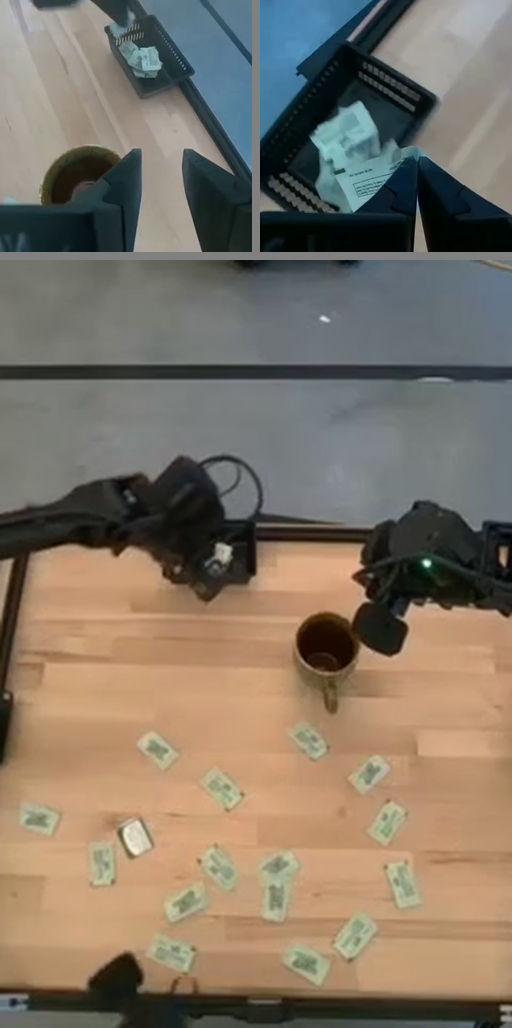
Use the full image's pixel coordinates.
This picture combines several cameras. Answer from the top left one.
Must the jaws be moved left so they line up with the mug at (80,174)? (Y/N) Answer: Y.
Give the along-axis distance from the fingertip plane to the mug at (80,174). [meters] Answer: 0.17 meters.
